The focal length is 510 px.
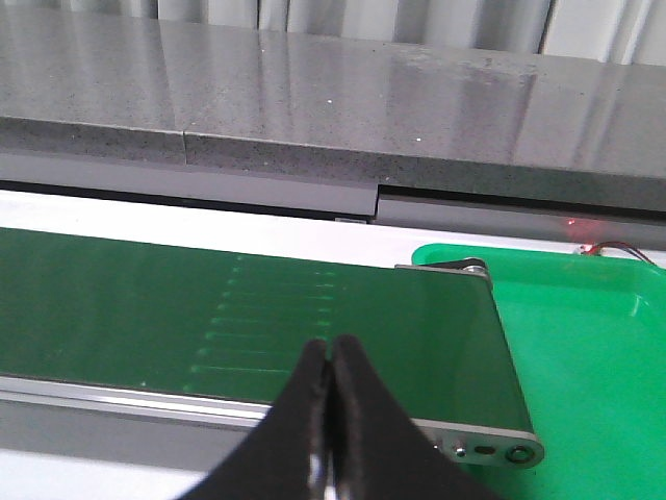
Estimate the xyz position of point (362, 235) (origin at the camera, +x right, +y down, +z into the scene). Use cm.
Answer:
(3.9, -0.2, 59.6)

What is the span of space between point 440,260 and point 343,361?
429mm

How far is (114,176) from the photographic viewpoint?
612 mm

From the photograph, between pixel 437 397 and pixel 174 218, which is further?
pixel 174 218

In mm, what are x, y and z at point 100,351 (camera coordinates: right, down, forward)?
(-143, 71, 323)

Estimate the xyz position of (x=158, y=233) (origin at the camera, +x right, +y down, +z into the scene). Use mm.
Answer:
(-189, -5, 568)

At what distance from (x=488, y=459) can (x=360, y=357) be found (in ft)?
0.781

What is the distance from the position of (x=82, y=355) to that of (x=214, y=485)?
0.295 m

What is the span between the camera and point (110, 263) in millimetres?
401

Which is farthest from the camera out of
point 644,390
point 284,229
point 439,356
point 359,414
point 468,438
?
point 284,229

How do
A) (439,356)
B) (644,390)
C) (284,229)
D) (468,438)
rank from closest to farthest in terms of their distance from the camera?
(468,438)
(439,356)
(644,390)
(284,229)

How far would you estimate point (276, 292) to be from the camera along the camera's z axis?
0.385m

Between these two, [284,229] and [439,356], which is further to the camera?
[284,229]

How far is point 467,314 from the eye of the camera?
37.9 centimetres

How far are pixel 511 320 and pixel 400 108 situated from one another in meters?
0.346

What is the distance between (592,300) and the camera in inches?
20.37

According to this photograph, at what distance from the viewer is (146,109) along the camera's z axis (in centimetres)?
61.8

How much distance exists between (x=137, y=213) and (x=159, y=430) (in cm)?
32.8

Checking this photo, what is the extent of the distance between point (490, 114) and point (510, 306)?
1.062 ft

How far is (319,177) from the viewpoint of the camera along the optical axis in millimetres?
590

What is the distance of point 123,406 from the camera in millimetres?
303

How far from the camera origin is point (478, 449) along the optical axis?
29.4cm
